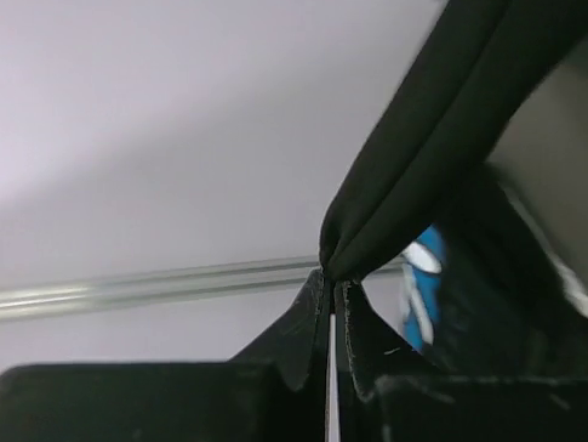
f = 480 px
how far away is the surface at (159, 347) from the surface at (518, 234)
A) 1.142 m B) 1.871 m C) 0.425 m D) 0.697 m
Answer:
C
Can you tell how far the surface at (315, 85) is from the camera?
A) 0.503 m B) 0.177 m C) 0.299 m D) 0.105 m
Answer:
A
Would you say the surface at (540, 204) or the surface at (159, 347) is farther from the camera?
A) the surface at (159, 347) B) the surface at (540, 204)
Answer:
A
